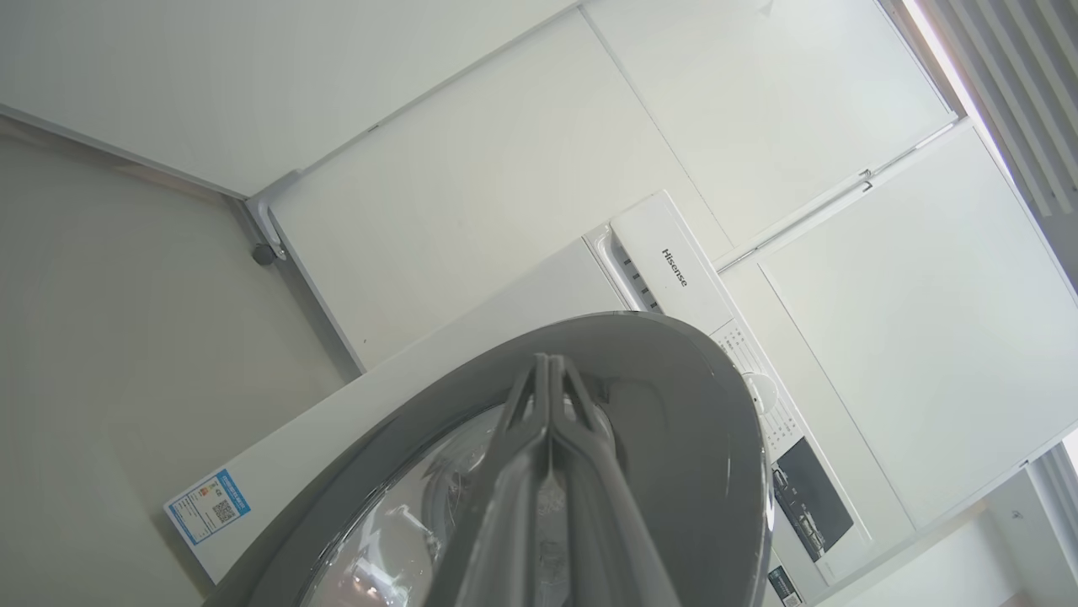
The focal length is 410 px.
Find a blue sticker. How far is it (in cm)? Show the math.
Position in the image: (209, 506)
Endpoints: (194, 486), (222, 529)
Size in the image = sqrt((222 - 194)^2 + (529 - 486)^2) = 51 px
Actual size ≈ 6.1 cm
Depth = focal length * actual size / size in the image = 410 * 6.1 / 51 = 49.0 cm
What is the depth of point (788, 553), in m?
0.521
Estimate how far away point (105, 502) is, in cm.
43.9
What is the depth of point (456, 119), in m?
0.964
